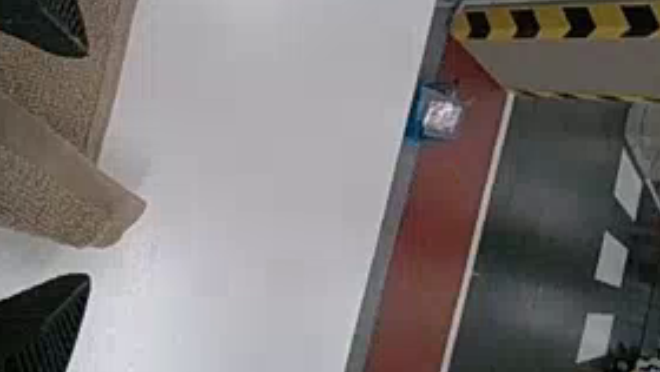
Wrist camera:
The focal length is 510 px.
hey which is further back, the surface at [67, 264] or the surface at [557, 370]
the surface at [557, 370]
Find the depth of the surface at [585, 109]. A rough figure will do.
4.4 metres
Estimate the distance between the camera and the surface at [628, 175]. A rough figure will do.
6.6 metres
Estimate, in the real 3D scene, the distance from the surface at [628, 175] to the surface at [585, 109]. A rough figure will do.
2.7 metres
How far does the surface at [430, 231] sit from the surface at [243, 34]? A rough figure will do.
2.2 metres
